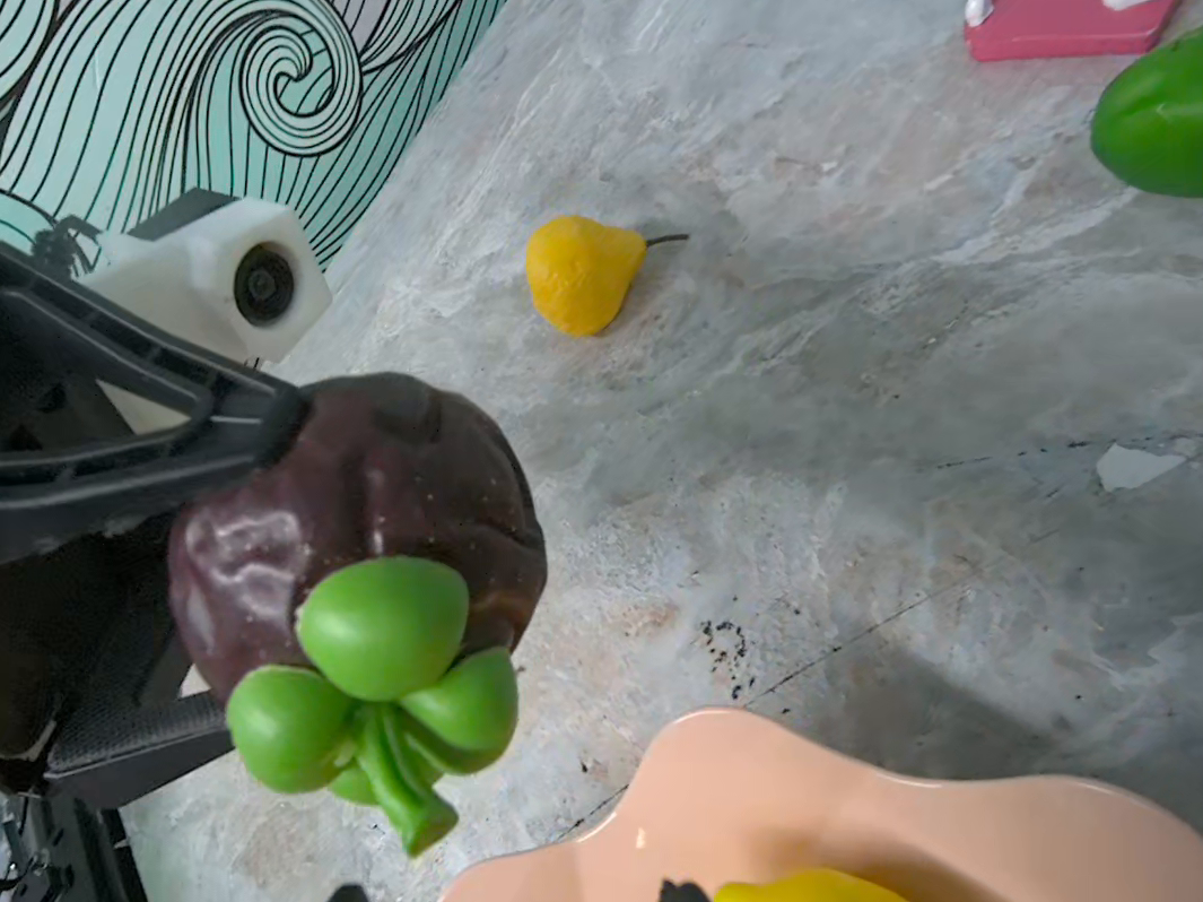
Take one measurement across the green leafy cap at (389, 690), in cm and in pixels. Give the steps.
Actual span ≈ 3.5 cm
Endpoints: (324, 786), (464, 582)
Apparent span = √((464 − 324)² + (786 − 582)²) = 247 px
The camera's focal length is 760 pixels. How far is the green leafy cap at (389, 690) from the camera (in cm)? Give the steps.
Distance from the camera = focal length × actual span ÷ apparent span = 760 × 3.5 ÷ 247 = 10.8 cm
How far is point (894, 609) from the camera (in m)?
0.261
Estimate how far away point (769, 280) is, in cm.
35.4
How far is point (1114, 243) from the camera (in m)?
0.270
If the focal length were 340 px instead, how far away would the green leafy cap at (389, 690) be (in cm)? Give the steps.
Distance from the camera = focal length × actual span ÷ apparent span = 340 × 3.5 ÷ 247 = 4.8 cm
